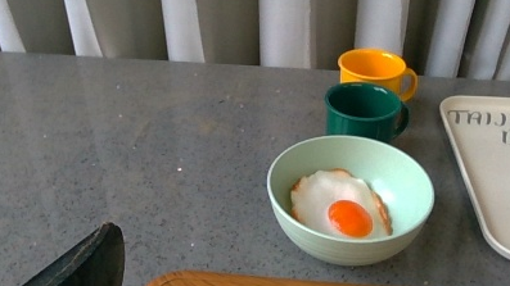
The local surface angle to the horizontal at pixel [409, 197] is 66°.
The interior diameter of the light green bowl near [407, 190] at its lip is 13 cm.
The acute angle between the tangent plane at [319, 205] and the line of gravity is 79°.
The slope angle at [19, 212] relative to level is 0°.
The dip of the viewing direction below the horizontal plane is 34°.
